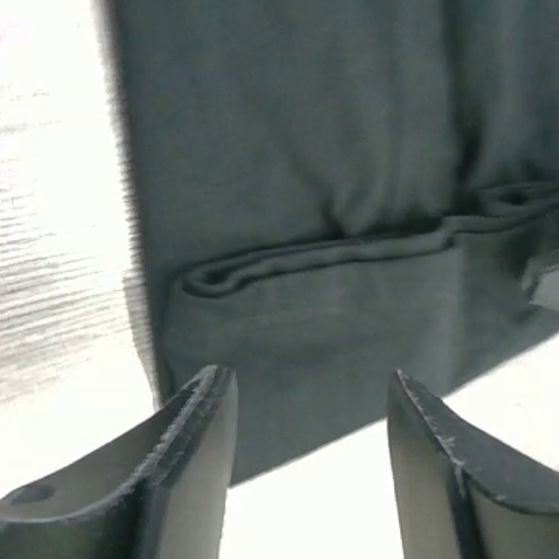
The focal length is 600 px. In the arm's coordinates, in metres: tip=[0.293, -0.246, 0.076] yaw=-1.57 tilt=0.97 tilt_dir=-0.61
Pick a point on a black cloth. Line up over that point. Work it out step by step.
Black cloth: at (340, 106)
Going straight down, the gripper lands at: (196, 350)
Error right in the picture ≈ 0.060 m
Error up in the picture ≈ 0.085 m
Picture right, in the arm's axes = (cos(yaw), sin(yaw)) = (cos(-1.57), sin(-1.57)) = (0.001, -1.000)
Picture up, in the arm's axes = (-sin(yaw), cos(yaw)) = (1.000, 0.001)
Move = error right * picture right + error up * picture up = 0.060 * (0.001, -1.000) + 0.085 * (1.000, 0.001) = (0.085, -0.060) m
Goal = tip + move = (0.293, -0.246) + (0.085, -0.060) = (0.378, -0.306) m
Distance to move = sqrt(0.085^2 + (-0.060)^2) = 0.104 m
Lined up already (within 0.02 m)? 0.104 >= 0.02, so no
